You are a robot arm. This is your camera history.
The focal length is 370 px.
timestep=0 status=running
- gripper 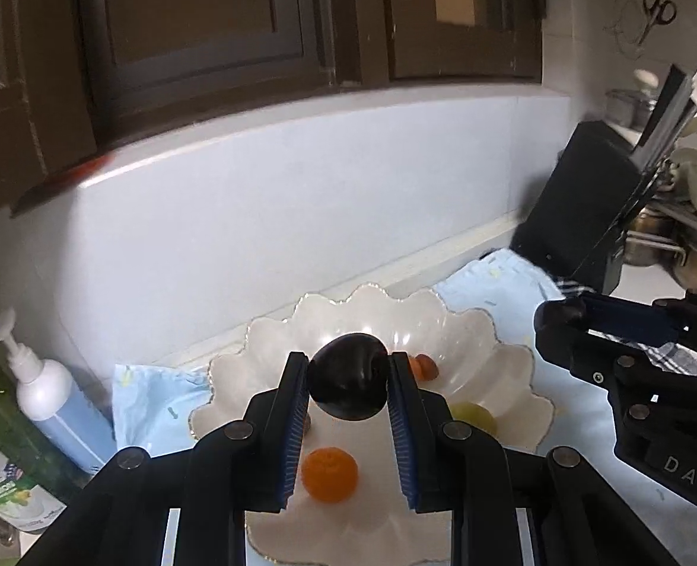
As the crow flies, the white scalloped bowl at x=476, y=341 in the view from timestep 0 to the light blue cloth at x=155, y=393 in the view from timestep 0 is 31.7 centimetres.
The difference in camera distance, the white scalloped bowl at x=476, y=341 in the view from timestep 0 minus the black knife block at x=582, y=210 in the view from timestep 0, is -6.0 centimetres.
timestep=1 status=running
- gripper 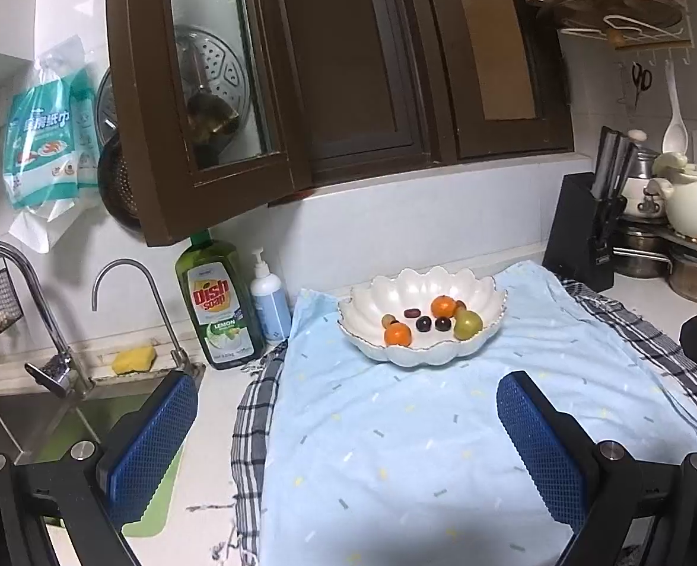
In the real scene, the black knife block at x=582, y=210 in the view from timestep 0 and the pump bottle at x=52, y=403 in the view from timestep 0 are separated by 59.6 centimetres, point to point.
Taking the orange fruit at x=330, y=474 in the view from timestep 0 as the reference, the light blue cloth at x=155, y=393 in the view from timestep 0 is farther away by 6.7 centimetres.
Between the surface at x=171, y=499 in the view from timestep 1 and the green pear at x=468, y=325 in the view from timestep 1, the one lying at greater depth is the green pear at x=468, y=325 in the view from timestep 1.
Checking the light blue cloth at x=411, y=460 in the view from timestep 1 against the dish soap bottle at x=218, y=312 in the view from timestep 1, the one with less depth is the light blue cloth.
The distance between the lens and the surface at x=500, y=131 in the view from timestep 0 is 43.3 centimetres.
